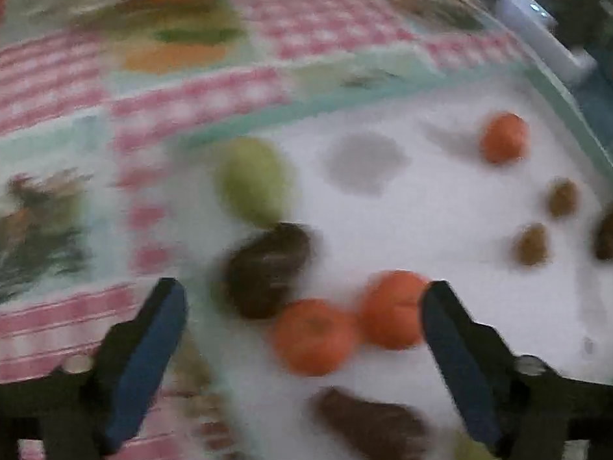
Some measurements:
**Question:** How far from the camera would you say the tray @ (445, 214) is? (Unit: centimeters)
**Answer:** roughly 23.3cm

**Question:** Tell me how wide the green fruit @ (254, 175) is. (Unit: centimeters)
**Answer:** roughly 3.9cm

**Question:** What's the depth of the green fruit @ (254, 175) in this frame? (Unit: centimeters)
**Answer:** roughly 19.6cm

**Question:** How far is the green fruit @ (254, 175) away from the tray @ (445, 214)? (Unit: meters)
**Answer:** roughly 0.121m

